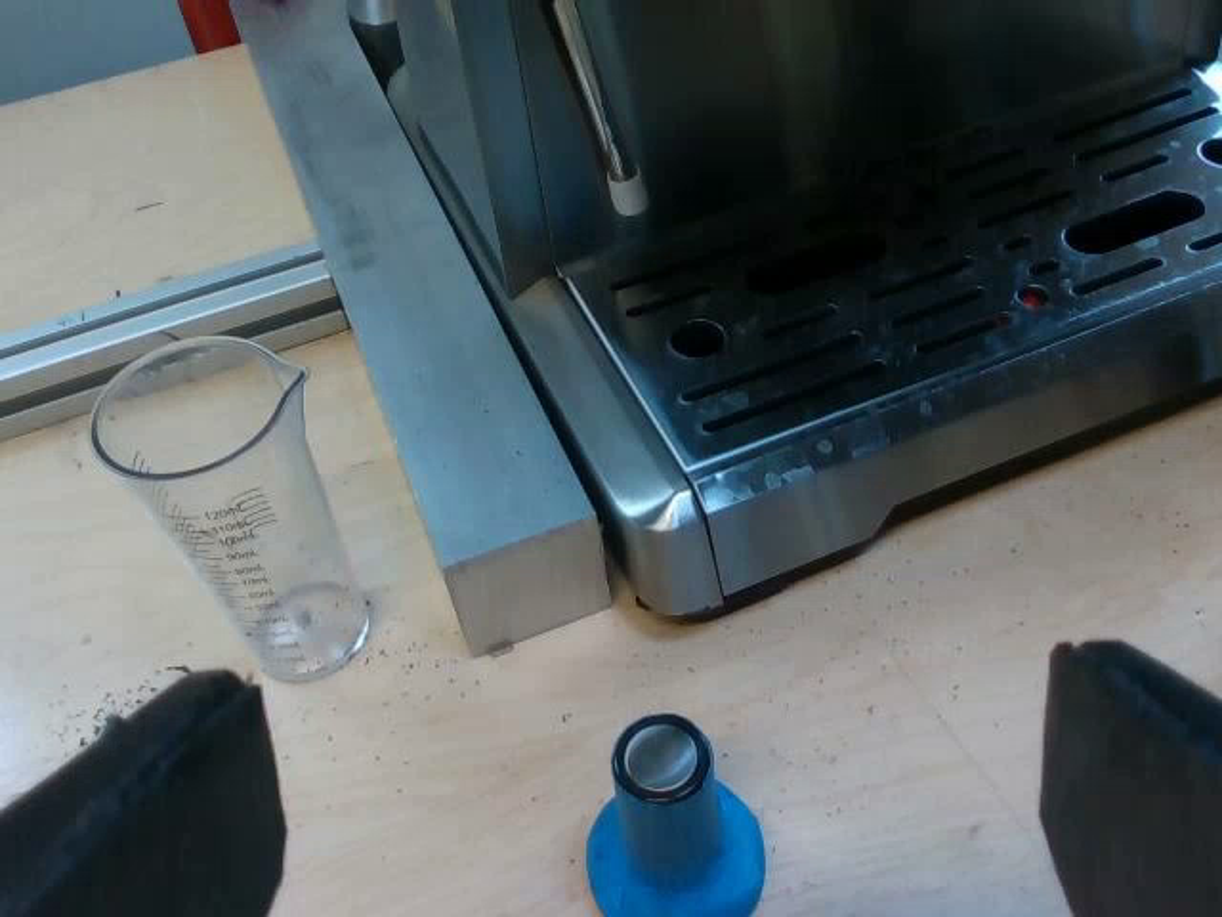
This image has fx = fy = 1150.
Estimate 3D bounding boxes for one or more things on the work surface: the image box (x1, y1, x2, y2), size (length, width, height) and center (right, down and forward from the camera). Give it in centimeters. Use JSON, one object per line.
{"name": "clear plastic measuring cup", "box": [92, 336, 369, 680], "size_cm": [5.2, 5.0, 11.4], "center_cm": [-10.7, 2.3, 35.4]}

